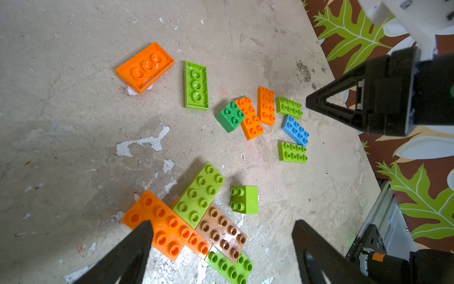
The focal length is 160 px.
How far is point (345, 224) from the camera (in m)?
0.341
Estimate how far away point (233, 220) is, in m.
0.216
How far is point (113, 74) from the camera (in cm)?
18.4
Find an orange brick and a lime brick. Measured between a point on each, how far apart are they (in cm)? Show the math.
Orange brick: at (147, 66), depth ≈ 19.2 cm
Lime brick: at (245, 194), depth ≈ 19.9 cm
Offset in the image plane ≈ 18.9 cm
Depth offset = 19.9 − 19.2 = 0.7 cm
Straight-line distance = √(offset in the image plane² + depth offset²) = √(18.9² + 0.7²) = 18.9 cm
